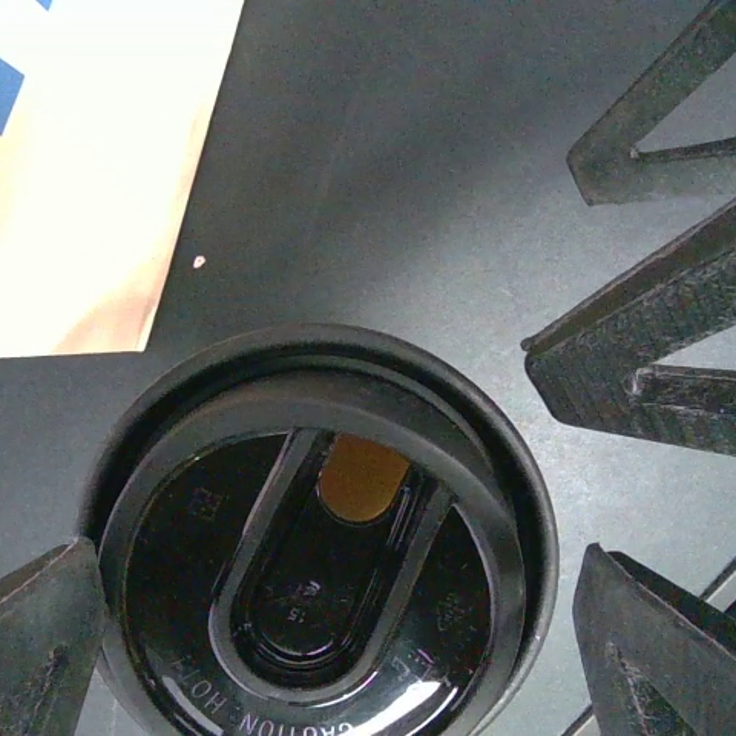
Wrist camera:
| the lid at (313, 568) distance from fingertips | 0.008 m |
